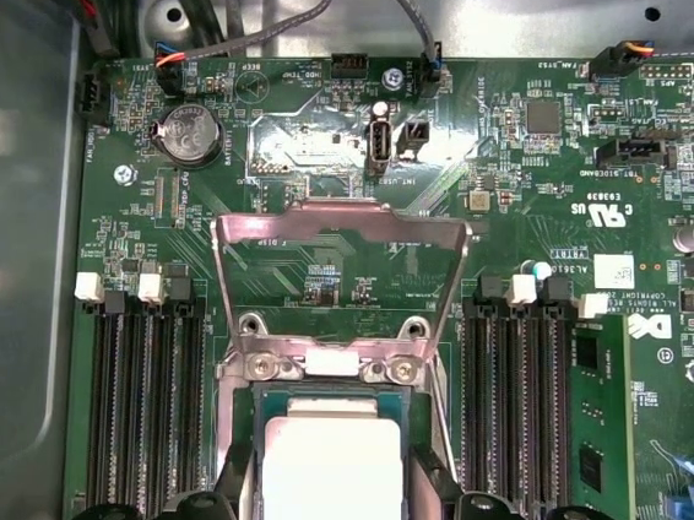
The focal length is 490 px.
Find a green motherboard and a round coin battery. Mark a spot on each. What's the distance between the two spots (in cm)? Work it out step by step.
Green motherboard: at (498, 226), depth ≈ 16.6 cm
Round coin battery: at (185, 137), depth ≈ 16.6 cm
Difference across the image ≈ 11.1 cm
Depth difference = 16.6 − 16.6 = 0.0 cm
Distance = √(difference across the image² + depth difference²) = √(11.1² + 0.0²) = 11.1 cm
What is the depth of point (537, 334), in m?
0.157
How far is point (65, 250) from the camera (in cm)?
16.7
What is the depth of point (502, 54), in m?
0.185
